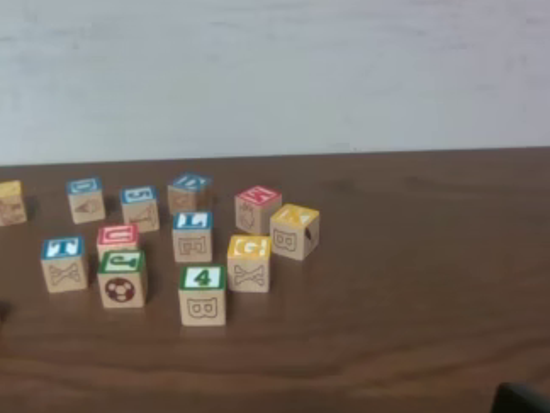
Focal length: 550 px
Query: Can you measure point 19,189 to point 387,228? (in m) Just the number.
Result: 0.331
Query: Can you measure point 235,274 to point 319,350? (in m) Just the number.
Result: 0.085
Query: Can you measure point 299,16 to point 233,111? (in m) Just the number.
Result: 0.115
Query: Would you say point 299,16 lies more than 0.24 m from where the camera is?
Result: Yes
Query: How far away does point 235,274 sit from the point where this was shot? (in m) Just the number.
Result: 0.397
Query: Depth to point 387,228, please. (in m) Just the number.
Result: 0.487
Query: Which of these is closer to the viewer: point 545,33 or point 19,189?
Result: point 19,189
Query: Which has the larger distance to the camera, point 233,111 or point 319,350?
Result: point 233,111
